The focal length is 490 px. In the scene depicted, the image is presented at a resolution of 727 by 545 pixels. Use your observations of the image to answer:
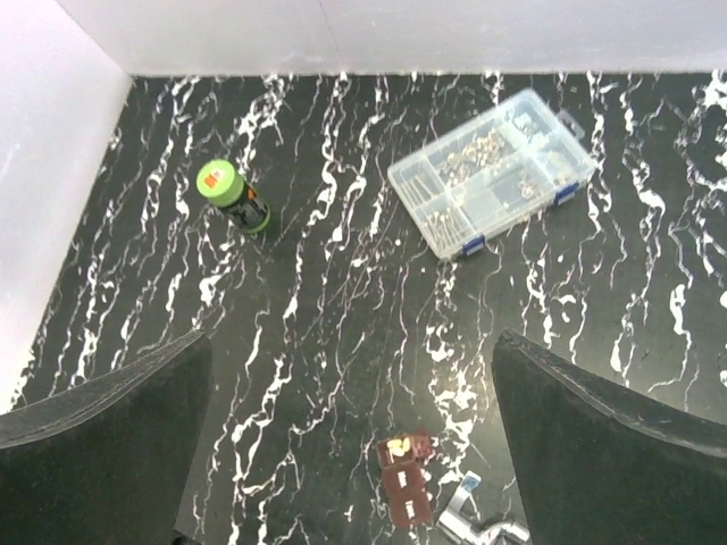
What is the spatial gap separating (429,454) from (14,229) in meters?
0.64

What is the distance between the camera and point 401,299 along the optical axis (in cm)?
58.7

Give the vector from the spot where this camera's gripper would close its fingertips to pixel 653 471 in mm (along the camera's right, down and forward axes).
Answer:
(44, 7, -81)

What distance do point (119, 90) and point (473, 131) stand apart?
1.984ft

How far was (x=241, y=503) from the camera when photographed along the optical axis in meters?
0.55

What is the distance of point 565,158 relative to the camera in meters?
0.55

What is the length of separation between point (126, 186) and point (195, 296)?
0.775ft

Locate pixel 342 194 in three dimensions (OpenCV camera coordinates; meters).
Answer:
(-0.028, -0.103, 0.655)

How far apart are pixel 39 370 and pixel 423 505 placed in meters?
0.56

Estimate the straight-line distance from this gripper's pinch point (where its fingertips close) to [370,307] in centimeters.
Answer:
44.5

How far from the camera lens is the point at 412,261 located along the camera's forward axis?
60.0cm

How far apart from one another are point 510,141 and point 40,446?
582mm

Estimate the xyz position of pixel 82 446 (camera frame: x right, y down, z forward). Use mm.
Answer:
(-45, 28, 78)

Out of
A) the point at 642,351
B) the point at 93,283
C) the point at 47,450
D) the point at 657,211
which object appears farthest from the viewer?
the point at 93,283

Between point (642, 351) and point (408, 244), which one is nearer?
point (642, 351)

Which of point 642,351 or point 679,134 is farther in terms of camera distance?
point 679,134

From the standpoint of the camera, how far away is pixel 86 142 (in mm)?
778

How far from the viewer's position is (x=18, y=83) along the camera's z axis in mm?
669

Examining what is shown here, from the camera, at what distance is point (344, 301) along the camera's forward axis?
0.60 m

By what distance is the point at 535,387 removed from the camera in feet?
0.37

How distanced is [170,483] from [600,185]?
583 mm

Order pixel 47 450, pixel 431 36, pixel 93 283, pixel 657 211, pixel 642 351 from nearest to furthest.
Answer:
pixel 47 450 < pixel 642 351 < pixel 657 211 < pixel 431 36 < pixel 93 283

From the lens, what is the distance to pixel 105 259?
71.3 centimetres

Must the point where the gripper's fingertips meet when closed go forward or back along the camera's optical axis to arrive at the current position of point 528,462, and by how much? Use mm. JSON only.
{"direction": "back", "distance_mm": 30}

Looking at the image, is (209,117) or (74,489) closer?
(74,489)

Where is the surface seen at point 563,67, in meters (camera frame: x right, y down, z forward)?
(0.257, -0.263, 0.635)

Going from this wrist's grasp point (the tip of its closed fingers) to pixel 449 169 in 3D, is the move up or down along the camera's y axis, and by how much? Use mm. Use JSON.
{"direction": "up", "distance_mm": 141}
